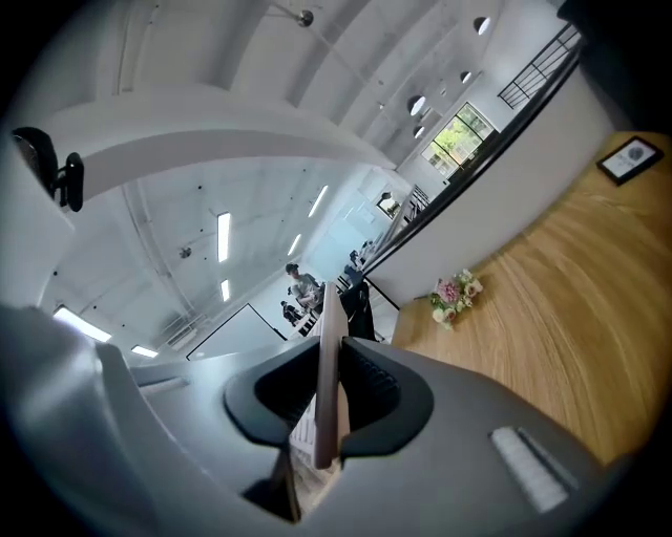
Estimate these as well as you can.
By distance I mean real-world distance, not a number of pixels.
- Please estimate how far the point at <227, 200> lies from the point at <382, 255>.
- 3.64 m
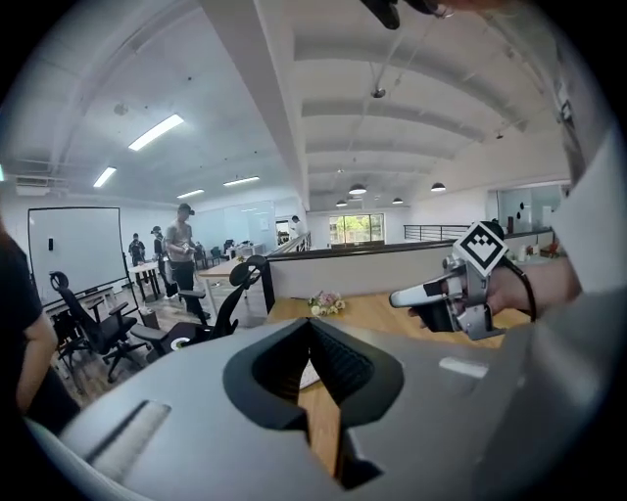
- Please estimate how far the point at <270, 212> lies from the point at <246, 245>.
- 1.57 m
